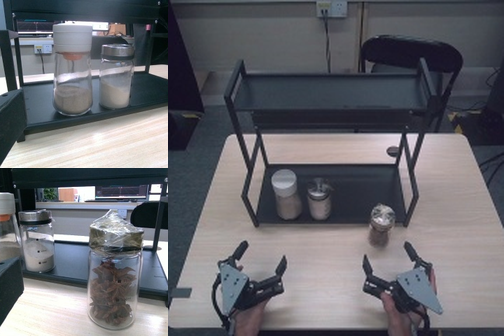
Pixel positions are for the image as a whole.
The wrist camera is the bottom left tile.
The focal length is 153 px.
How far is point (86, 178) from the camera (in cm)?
42.4
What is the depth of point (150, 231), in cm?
169.1
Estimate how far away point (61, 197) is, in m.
2.126
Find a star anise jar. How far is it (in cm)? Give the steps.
Location: (115, 273)
Edge pixels: (88, 269), (140, 271)
Size in the image = sqrt((140 - 88)^2 + (271 - 269)^2) = 52 px
Real size: about 6.2 cm
Depth = focal length * real size / size in the image = 153 * 6.2 / 52 = 18.2 cm
